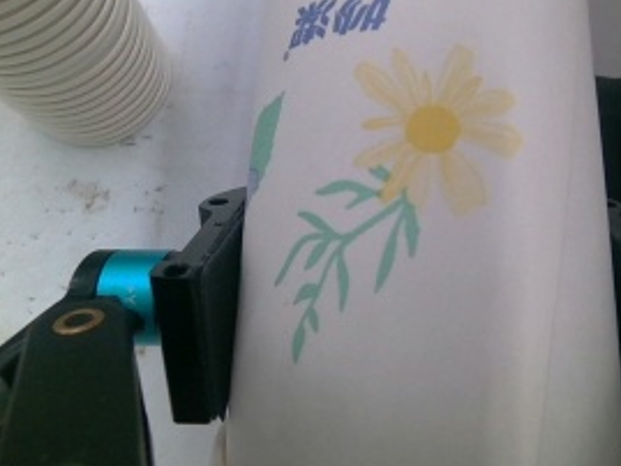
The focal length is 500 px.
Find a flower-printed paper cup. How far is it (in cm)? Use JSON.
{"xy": [428, 367], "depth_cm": 6.5}
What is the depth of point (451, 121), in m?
0.07
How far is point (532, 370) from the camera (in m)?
0.07
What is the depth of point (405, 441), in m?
0.06
